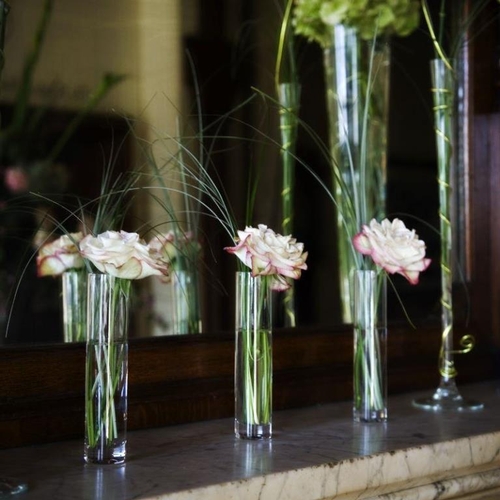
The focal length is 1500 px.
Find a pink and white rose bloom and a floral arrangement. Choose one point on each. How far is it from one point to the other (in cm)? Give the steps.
Pink and white rose bloom: at (123, 255), depth ≈ 132.4 cm
Floral arrangement: at (105, 353), depth ≈ 135.4 cm
Gap across the image ≈ 9.0 cm
Depth gap = 135.4 − 132.4 = 3.0 cm
Distance = √(gap across the image² + depth gap²) = √(9.0² + 3.0²) = 9.5 cm
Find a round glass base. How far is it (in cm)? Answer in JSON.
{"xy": [447, 401], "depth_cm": 169.2}
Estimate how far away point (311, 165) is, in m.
1.725
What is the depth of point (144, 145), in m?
1.550
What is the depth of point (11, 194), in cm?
144.4
